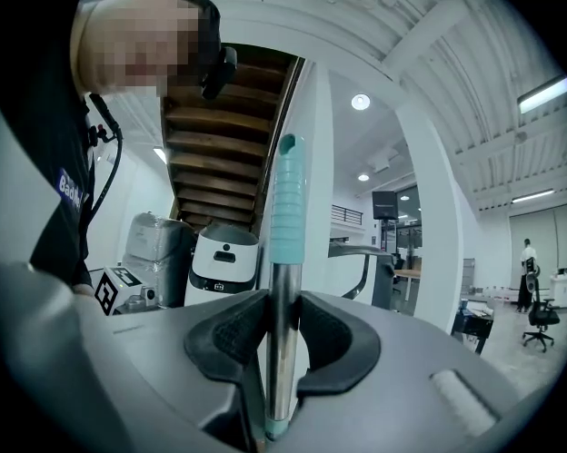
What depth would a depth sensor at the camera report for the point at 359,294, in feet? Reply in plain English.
Along the camera's viewing axis, the point at 359,294 is 2.4 ft out.

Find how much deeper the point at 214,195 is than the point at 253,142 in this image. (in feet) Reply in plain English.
Seen from the camera, the point at 214,195 lies further off than the point at 253,142 by about 1.7 ft.

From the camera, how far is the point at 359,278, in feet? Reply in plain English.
Measured from the camera, the point at 359,278 is 2.4 ft away.

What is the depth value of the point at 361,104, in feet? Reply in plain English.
Judging by eye, the point at 361,104 is 8.8 ft from the camera.

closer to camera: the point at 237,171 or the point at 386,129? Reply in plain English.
Comparing the point at 237,171 and the point at 386,129, the smaller distance from the camera belongs to the point at 237,171.

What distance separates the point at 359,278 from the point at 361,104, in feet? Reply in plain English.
The point at 359,278 and the point at 361,104 are 14.5 ft apart.

